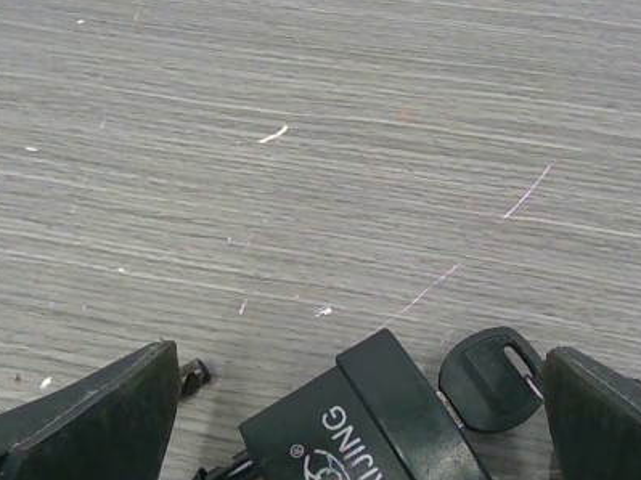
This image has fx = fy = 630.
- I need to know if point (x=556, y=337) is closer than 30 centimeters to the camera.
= yes
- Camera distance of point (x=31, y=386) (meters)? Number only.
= 0.194
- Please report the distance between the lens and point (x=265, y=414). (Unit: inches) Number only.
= 6.4
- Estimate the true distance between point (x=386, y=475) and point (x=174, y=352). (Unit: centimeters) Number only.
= 5.9
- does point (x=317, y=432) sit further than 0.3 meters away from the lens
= no
